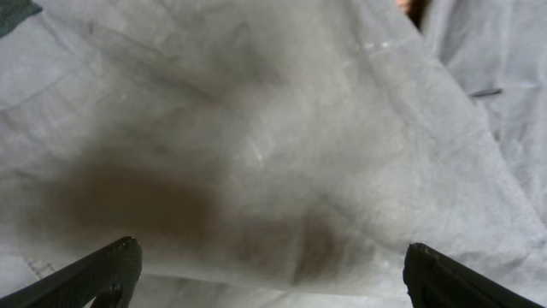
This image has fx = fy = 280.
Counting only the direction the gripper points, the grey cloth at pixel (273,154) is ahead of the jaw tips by 7.9cm.
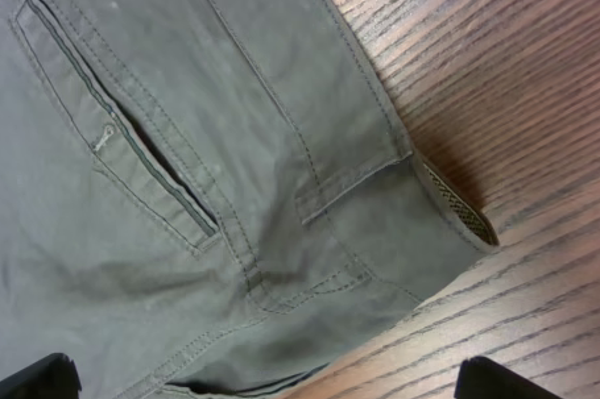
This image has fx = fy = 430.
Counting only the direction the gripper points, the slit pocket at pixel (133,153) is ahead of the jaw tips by 12.9cm.
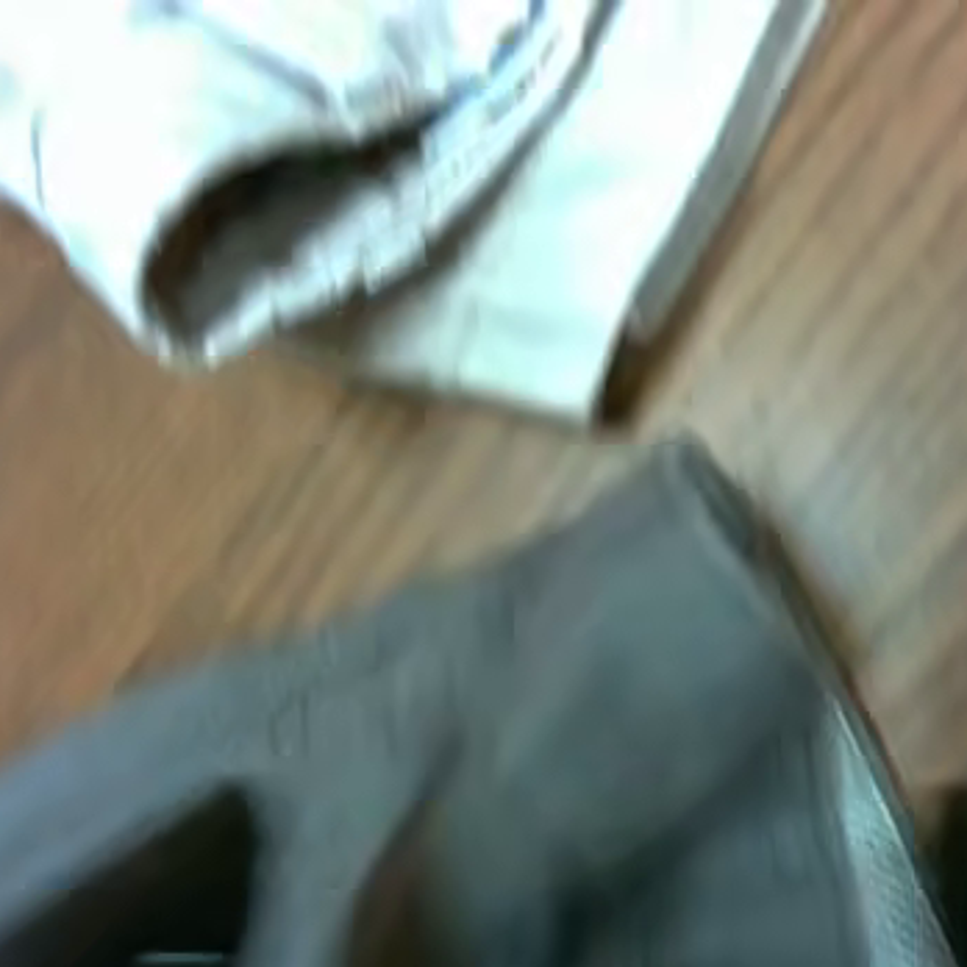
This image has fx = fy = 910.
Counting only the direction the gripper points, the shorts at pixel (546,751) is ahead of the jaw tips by 6.5cm.
